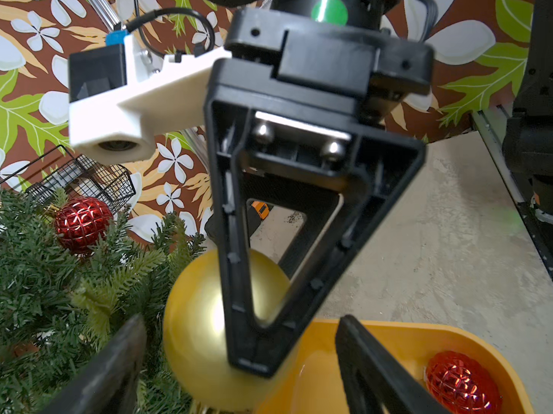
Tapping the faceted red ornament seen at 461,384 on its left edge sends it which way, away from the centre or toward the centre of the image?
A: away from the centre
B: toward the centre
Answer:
A: away from the centre
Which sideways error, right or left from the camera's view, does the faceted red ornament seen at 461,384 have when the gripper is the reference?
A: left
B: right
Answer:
B: right
